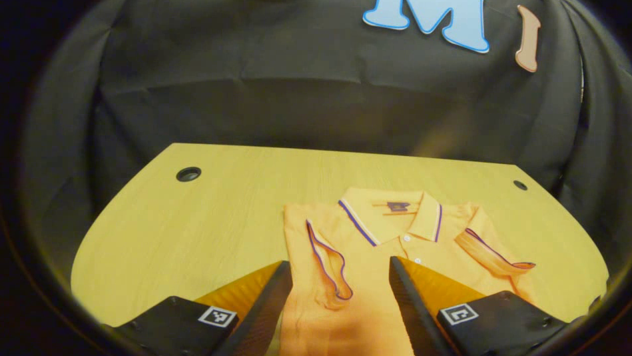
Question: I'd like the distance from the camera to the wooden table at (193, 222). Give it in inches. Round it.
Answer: About 12 in

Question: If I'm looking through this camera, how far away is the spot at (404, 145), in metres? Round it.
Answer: About 0.57 m

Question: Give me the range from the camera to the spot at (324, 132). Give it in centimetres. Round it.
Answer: About 56 cm

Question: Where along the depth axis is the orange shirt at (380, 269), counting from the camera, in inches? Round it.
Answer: About 10 in

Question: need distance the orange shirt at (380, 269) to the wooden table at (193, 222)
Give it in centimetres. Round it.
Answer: About 29 cm

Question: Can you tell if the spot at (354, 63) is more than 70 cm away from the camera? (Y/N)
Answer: N

